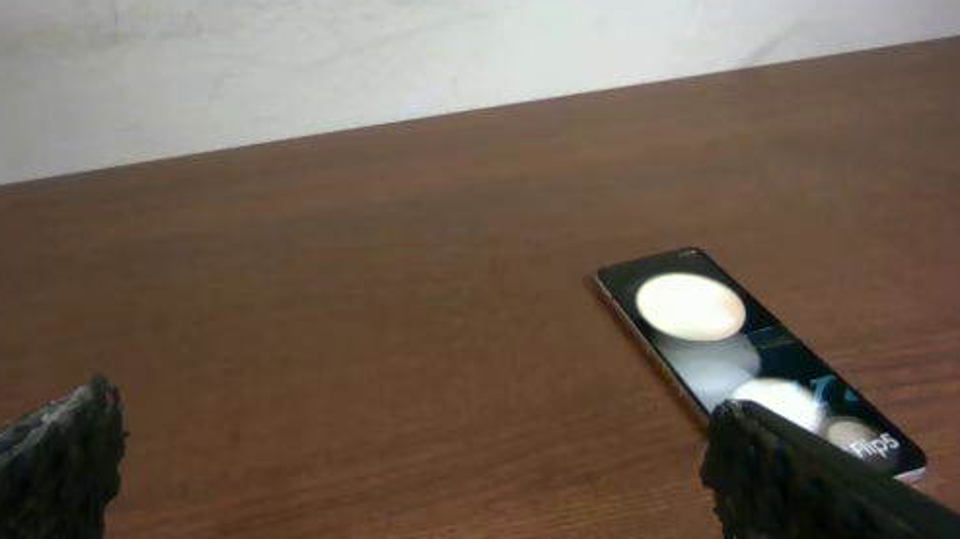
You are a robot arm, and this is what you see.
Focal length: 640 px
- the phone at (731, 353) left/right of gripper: right
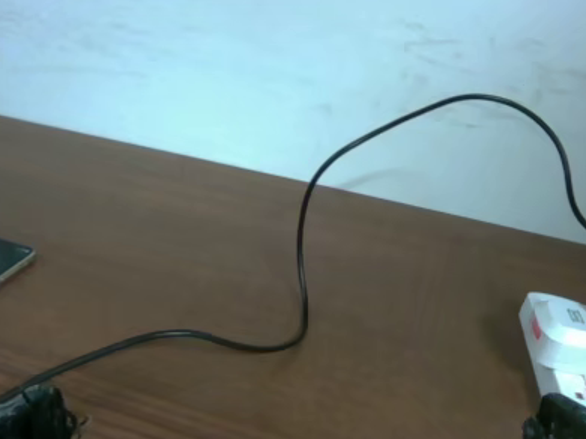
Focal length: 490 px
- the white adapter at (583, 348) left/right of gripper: right
